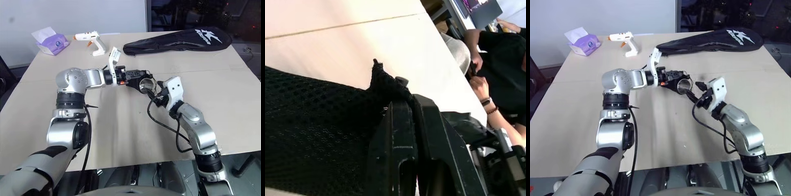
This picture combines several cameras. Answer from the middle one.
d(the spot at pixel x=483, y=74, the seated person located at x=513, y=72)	5.3 in
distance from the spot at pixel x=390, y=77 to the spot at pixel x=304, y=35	6.7 in
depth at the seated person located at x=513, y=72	38.0 in
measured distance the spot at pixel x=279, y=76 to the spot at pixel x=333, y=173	2.6 in
